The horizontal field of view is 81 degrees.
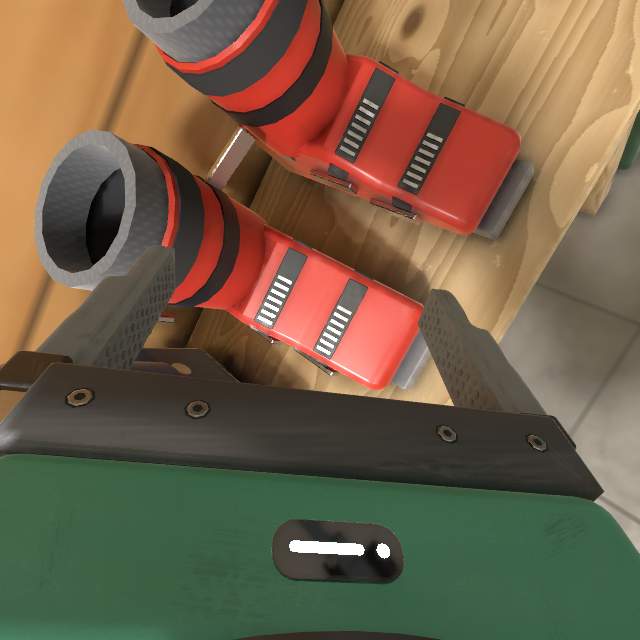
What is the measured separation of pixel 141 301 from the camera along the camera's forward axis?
11.9 centimetres

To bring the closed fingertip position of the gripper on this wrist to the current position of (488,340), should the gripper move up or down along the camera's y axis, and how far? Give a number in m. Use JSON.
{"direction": "down", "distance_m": 0.022}

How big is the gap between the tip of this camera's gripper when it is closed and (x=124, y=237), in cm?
13.4

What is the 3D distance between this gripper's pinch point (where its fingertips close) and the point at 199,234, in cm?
13.8

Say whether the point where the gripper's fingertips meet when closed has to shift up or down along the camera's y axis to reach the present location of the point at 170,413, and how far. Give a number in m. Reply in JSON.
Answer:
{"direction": "down", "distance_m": 0.031}

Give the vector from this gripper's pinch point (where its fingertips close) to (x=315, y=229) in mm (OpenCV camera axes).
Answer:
(1, -102, 310)

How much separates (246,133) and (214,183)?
48 mm

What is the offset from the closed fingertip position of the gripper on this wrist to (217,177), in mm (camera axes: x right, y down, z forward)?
(-79, -104, 143)

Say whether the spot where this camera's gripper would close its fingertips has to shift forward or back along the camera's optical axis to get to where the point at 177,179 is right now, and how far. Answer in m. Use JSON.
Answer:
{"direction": "forward", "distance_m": 0.089}

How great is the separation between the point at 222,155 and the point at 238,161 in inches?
0.59

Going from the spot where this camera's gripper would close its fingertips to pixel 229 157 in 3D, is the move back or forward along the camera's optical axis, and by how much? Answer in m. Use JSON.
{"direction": "forward", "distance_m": 0.137}

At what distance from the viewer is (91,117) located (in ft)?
1.181

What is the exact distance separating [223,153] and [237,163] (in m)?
0.015

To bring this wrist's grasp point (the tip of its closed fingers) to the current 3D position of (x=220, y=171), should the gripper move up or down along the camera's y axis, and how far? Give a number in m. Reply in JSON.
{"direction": "up", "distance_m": 0.108}

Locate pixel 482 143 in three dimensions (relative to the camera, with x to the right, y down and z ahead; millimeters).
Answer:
(140, -152, 318)

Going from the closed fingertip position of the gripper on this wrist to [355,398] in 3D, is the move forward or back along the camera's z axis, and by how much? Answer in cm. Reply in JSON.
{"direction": "back", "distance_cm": 8.4}

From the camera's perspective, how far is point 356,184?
0.361 meters

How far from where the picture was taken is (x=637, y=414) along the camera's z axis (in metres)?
0.641

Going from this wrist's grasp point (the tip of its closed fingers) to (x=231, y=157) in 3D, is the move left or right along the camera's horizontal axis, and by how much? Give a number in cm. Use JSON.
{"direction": "left", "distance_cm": 6.6}

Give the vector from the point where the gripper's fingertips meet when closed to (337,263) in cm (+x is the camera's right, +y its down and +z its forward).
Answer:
(2.3, -4.0, 18.9)
